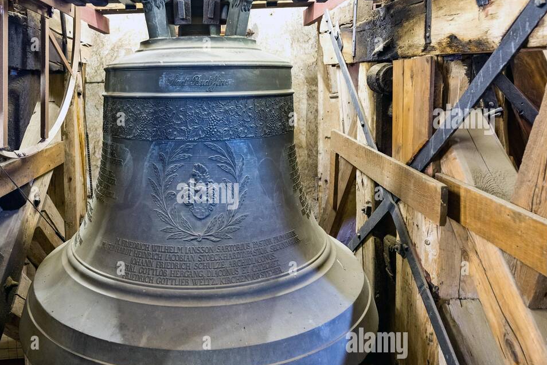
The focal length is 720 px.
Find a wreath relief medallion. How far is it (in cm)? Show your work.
Location: (204, 194)
Opposite edges: (158, 158), (238, 228)
Size in the image = √((238 − 158)² + (228 − 158)²) = 106 px
Real size ≈ 43.2 cm
Depth = focal length × real size / size in the image = 720 × 43.2 / 106 = 293.4 cm
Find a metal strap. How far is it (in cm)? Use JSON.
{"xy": [414, 264], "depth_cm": 343.8}
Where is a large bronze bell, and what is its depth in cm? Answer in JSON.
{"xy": [196, 240], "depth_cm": 290.9}
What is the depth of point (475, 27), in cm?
287.2
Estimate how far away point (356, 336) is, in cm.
290.6
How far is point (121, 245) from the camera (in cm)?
299.7
